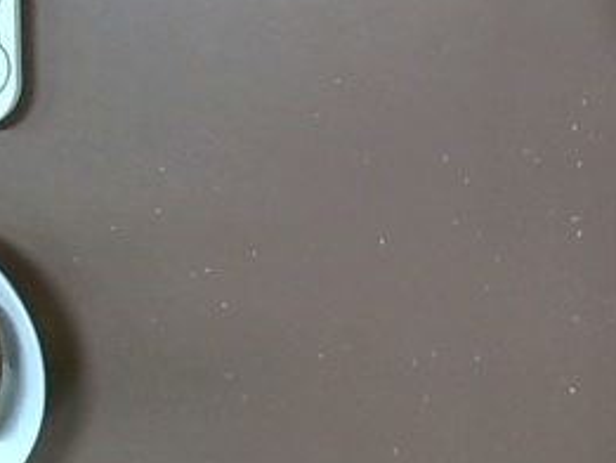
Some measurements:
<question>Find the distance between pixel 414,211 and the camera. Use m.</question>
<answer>0.604m.</answer>
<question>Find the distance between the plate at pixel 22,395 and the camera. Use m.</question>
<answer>0.687m.</answer>
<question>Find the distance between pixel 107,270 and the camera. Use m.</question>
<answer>0.684m.</answer>
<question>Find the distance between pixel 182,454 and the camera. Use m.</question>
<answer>0.691m.</answer>
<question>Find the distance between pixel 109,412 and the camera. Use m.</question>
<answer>0.705m.</answer>
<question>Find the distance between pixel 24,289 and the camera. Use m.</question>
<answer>0.709m.</answer>
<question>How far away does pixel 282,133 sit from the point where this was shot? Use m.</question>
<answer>0.624m.</answer>
